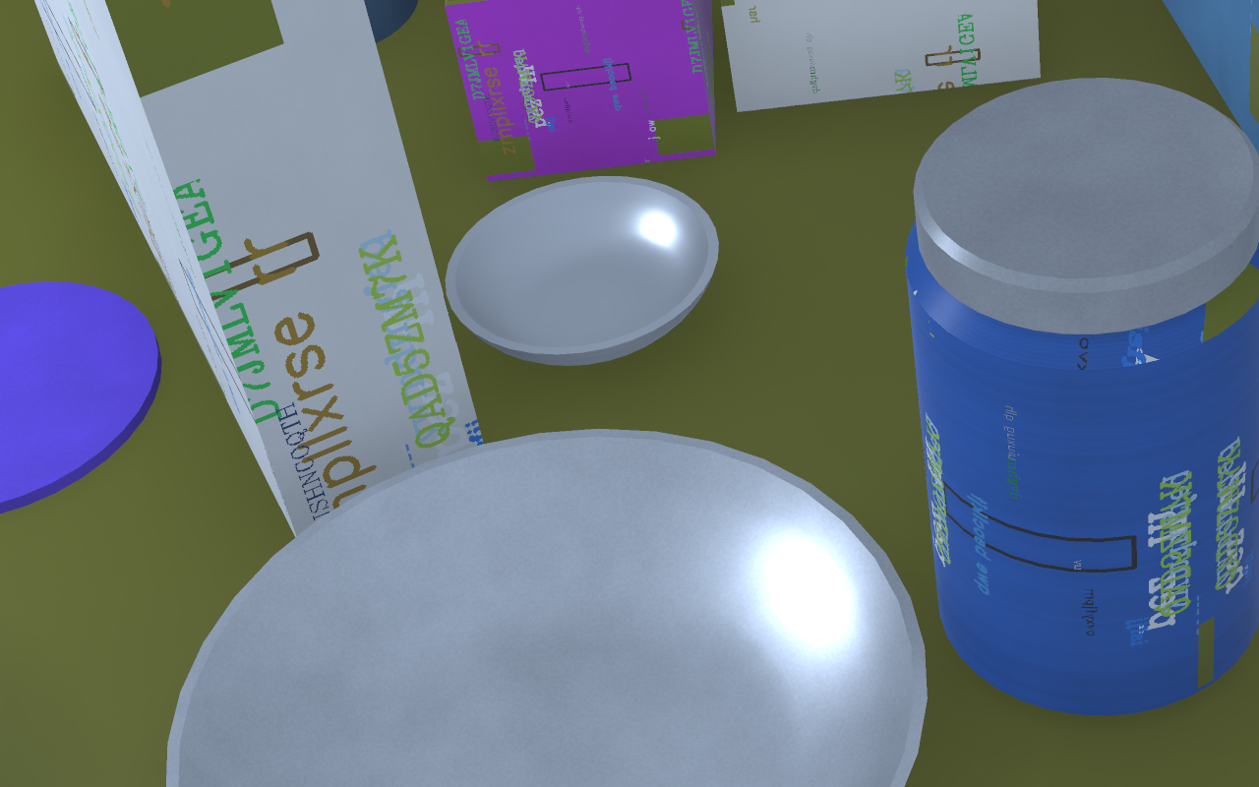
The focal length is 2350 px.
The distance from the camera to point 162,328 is 724 mm.
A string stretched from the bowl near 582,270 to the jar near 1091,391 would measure 252 mm.
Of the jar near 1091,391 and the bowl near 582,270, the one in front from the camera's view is the jar.
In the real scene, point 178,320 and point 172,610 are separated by 124 mm, point to point.
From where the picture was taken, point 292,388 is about 609 mm away.
